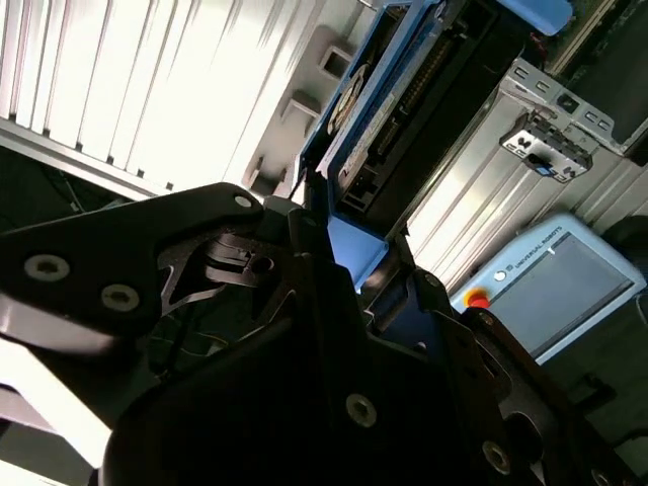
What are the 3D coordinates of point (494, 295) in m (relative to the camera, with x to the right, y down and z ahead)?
(0.256, 0.081, 0.594)

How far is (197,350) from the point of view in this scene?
179.5cm

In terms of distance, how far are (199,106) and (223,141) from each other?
0.049 m

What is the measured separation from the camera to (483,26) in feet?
0.367

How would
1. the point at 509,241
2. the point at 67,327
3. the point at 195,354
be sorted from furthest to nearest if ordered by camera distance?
the point at 195,354 → the point at 509,241 → the point at 67,327

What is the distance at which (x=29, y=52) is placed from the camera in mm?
449

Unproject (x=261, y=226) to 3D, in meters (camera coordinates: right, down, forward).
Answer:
(-0.017, -0.004, 0.112)

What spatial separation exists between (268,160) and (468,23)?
417 mm

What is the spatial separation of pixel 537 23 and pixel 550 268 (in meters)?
0.549

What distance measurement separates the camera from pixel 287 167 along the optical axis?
51.6 centimetres

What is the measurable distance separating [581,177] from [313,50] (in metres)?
0.397

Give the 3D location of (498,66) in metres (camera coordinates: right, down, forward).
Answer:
(0.051, -0.050, 0.115)

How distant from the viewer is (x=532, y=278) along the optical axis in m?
0.583

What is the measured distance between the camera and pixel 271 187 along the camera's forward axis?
0.528 metres

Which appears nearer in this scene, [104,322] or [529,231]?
[104,322]

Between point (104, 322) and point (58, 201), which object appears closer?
point (104, 322)

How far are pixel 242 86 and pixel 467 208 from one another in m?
0.340

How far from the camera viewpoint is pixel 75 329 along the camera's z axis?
61mm

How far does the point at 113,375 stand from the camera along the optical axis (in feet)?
0.215

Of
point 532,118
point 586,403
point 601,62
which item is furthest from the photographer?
point 586,403

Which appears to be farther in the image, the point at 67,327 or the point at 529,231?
the point at 529,231

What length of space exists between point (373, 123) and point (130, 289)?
0.310 feet

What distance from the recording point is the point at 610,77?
1.364 feet
